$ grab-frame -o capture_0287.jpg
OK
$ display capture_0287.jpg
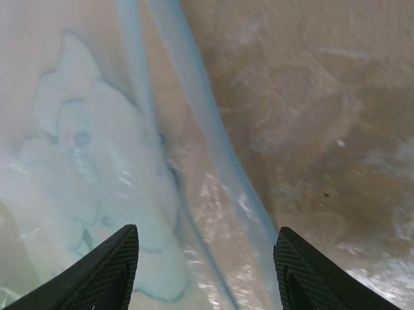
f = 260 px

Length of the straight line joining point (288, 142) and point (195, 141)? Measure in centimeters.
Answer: 4.4 centimeters
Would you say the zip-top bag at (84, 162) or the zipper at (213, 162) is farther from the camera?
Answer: the zip-top bag
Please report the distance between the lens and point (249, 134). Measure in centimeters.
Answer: 10.7 centimeters
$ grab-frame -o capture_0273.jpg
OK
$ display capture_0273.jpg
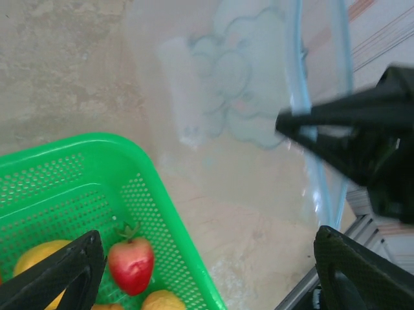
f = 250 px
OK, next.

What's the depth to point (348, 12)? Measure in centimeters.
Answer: 58.5 centimeters
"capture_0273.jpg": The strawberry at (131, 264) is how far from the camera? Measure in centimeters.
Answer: 31.2 centimeters
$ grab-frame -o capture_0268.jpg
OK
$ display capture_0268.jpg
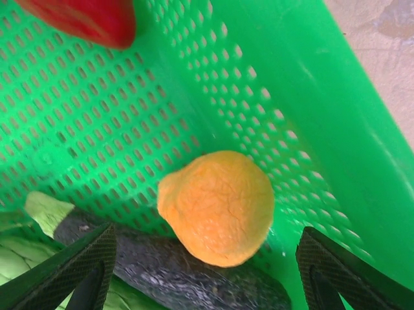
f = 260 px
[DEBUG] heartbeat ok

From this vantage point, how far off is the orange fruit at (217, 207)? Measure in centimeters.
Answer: 10.2 centimeters
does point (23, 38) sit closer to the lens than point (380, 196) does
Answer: no
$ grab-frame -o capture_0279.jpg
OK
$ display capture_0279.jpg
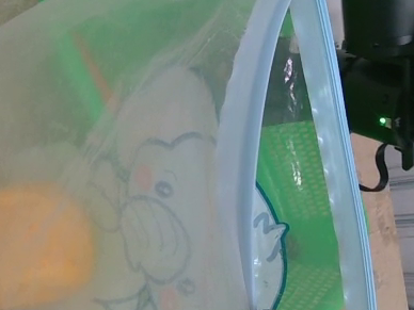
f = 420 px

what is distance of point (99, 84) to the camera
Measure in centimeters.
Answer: 32.7 centimeters
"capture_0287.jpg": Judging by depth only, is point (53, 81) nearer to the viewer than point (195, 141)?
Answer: no
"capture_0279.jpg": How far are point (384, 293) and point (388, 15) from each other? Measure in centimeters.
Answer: 57.1 centimeters
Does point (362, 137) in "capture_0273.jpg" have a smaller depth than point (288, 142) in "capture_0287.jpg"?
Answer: no
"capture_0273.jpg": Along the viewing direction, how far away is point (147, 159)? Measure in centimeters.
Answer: 32.2 centimeters
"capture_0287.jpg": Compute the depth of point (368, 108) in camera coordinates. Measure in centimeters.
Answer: 8.4 centimeters
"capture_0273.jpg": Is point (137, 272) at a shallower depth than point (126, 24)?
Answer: yes
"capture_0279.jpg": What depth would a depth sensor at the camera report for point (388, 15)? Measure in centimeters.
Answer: 22.4 centimeters
